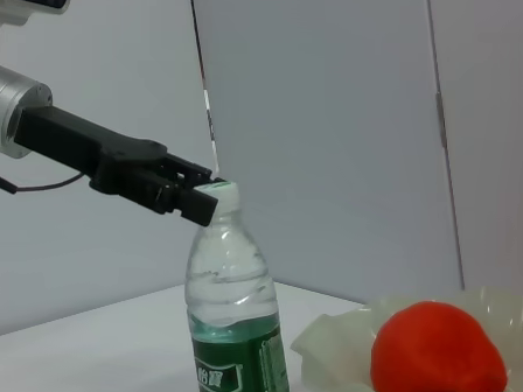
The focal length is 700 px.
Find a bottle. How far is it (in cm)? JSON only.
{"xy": [230, 293], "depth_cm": 44.2}
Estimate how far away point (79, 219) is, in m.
0.892
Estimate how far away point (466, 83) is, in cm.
58.4
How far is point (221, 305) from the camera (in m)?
0.441
